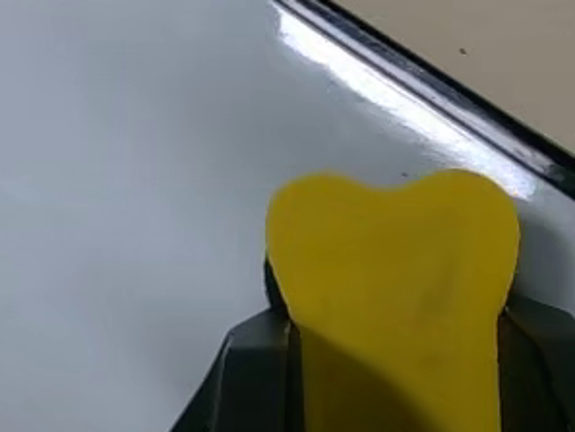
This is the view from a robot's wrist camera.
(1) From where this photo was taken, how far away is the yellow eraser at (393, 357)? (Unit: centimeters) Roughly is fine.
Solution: The camera is 9 centimeters from the yellow eraser at (393, 357).
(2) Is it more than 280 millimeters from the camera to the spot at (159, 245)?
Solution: No
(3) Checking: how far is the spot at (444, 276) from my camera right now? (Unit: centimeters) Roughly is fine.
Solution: About 9 centimeters.
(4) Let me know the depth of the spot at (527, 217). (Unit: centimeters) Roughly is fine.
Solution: I'd estimate 10 centimeters.
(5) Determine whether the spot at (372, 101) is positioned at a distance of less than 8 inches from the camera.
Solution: Yes
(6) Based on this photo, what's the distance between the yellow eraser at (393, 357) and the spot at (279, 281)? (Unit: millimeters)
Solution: Roughly 17 millimeters in a straight line.
